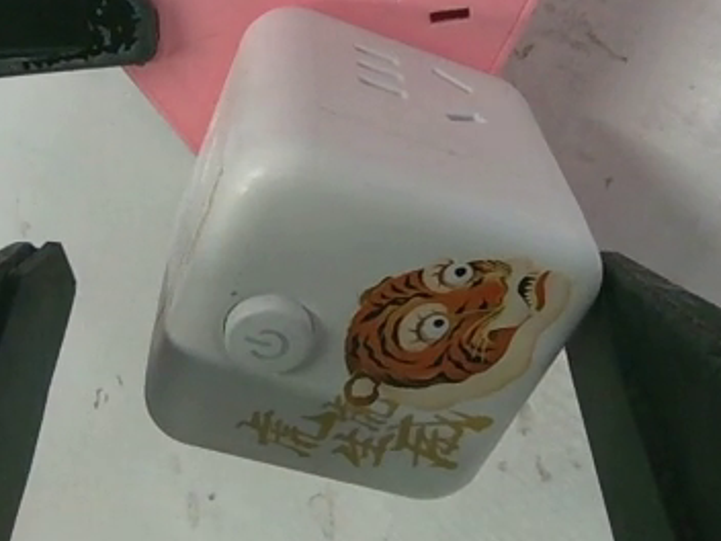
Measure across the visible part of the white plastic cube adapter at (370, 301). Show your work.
Actual span: about 7.1 cm
Edges: (311, 473), (453, 64)
Span in the image = sqrt((453 - 311)^2 + (473 - 64)^2) = 433 px
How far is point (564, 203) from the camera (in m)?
0.129
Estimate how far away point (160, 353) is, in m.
0.130
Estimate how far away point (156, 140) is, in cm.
31.6
